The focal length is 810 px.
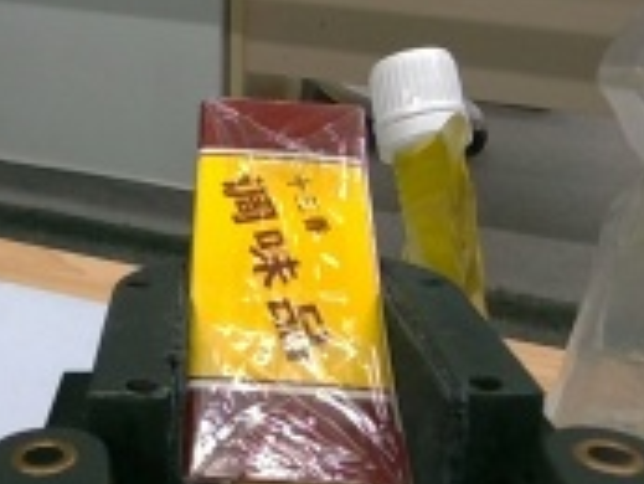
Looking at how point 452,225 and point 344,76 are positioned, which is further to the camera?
point 344,76

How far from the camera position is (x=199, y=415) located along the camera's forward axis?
83mm

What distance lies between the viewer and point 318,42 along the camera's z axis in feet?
4.621

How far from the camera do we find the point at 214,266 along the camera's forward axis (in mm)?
97

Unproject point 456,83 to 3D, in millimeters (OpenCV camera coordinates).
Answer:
(28, -34, 180)

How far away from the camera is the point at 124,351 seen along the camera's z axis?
8.0cm

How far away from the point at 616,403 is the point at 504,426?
126 millimetres

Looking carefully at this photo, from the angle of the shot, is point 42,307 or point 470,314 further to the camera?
point 42,307

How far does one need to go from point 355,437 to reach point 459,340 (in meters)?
0.015

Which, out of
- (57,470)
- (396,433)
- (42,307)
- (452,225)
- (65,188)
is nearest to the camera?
(57,470)

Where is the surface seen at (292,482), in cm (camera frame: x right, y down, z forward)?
(-0.3, 2.4, 8.0)

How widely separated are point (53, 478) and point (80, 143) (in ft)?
5.176

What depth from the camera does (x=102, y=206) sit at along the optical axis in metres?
1.621

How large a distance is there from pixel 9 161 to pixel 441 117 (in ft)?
5.219

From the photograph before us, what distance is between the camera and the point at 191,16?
4.544ft

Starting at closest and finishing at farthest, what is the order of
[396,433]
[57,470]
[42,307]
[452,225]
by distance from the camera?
1. [57,470]
2. [396,433]
3. [452,225]
4. [42,307]

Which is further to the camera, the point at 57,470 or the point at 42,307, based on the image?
the point at 42,307

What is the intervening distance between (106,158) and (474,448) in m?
1.566

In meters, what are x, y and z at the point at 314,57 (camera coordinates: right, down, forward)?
(-0.018, -0.317, 1.423)

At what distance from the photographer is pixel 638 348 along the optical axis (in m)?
0.181

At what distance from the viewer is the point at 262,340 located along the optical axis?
91mm

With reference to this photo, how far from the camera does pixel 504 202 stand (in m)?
1.759
